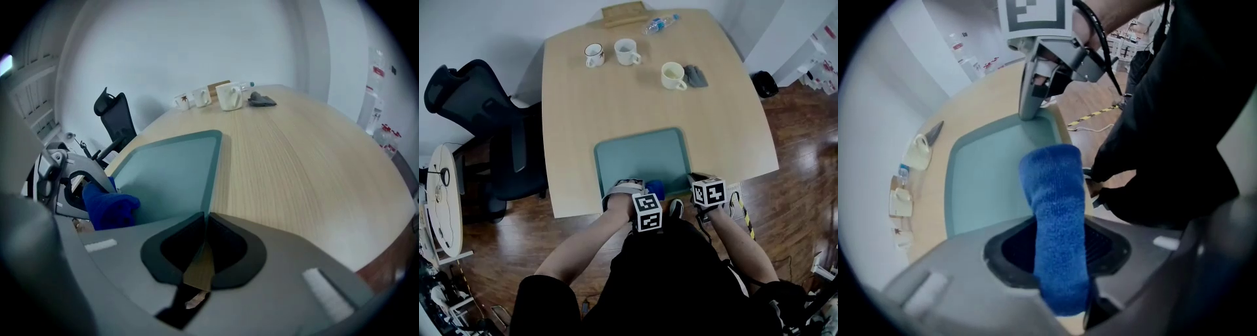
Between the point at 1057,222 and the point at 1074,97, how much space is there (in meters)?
1.55

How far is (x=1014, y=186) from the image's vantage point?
0.13 m

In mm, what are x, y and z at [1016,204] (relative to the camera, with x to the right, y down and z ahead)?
(-47, 52, 126)

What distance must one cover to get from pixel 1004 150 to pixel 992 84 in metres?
0.32

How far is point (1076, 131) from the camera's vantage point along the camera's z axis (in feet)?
3.38

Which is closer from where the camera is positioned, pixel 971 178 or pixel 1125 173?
pixel 971 178

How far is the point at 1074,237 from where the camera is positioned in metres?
0.06

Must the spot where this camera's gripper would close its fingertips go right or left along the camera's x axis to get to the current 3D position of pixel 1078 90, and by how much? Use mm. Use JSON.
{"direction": "right", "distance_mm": 420}

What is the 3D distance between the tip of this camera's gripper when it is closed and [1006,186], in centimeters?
8.1

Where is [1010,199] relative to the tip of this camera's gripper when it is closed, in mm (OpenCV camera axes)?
(-64, -6, 18)

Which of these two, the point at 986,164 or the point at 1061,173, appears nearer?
the point at 1061,173

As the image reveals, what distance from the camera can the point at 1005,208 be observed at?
0.12 metres

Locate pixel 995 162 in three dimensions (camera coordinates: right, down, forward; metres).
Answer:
(-0.093, -0.006, 0.153)

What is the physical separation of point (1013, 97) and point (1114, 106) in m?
1.49

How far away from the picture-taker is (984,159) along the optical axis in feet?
0.52

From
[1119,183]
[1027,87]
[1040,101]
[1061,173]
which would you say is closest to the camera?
[1061,173]

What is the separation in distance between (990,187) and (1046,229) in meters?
0.12

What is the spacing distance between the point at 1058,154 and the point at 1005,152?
0.346 feet

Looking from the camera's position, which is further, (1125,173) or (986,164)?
(1125,173)

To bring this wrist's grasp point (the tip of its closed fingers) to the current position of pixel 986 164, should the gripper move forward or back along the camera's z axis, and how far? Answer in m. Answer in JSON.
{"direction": "forward", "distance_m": 0.043}

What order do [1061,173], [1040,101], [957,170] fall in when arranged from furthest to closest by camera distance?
1. [957,170]
2. [1040,101]
3. [1061,173]

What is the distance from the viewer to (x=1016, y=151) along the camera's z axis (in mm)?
154

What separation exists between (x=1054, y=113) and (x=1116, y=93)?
1.80 meters

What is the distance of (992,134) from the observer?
6.89 inches

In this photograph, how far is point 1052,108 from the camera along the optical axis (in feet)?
0.56

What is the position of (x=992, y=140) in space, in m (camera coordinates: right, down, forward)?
(-0.112, -0.050, 0.171)

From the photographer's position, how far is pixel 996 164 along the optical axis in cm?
15.1
